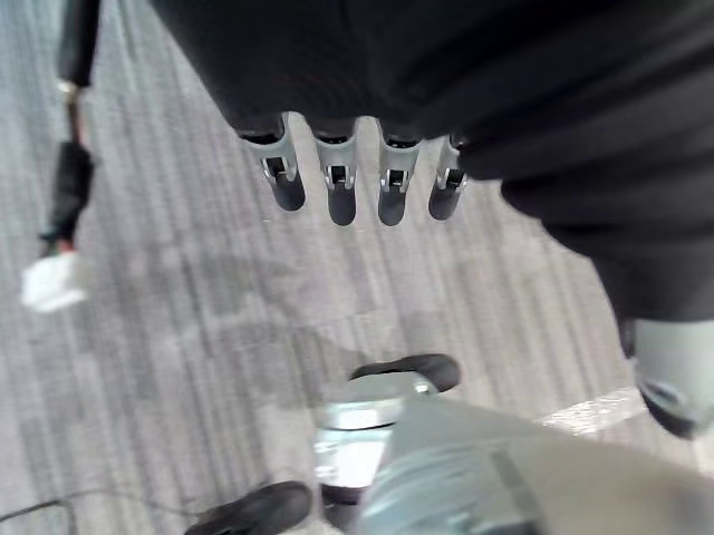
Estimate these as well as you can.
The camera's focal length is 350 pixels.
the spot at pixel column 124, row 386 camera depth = 55.9 centimetres.
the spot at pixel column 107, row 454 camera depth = 54.9 centimetres.
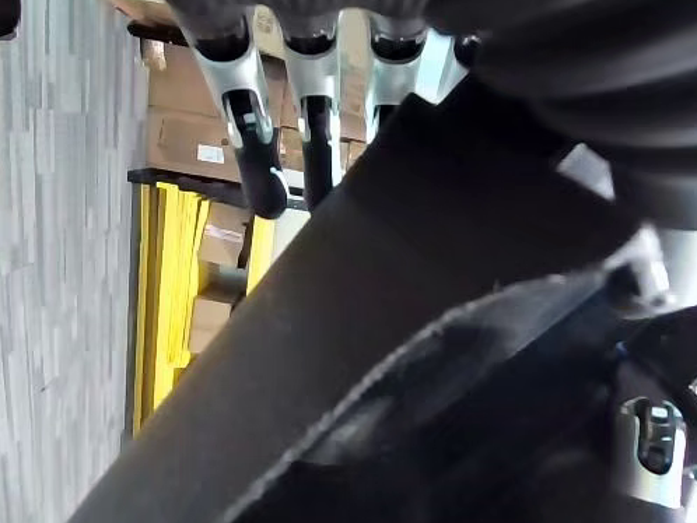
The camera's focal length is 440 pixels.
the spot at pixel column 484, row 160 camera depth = 7.5 centimetres.
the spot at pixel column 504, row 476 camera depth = 17.9 centimetres.
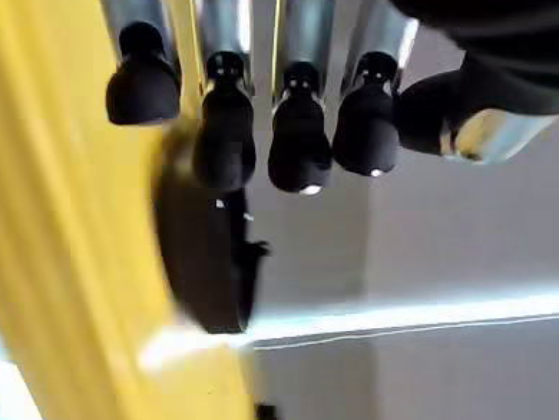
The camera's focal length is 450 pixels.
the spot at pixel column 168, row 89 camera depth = 11.4 centimetres.
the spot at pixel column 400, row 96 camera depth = 11.8 centimetres.
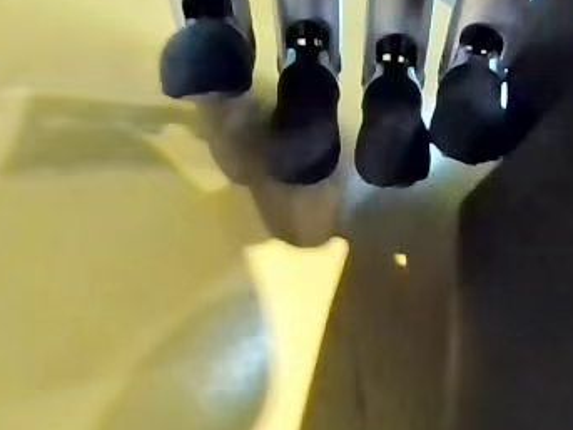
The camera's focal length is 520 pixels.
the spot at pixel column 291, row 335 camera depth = 11.2 centimetres.
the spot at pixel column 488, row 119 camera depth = 10.7 centimetres.
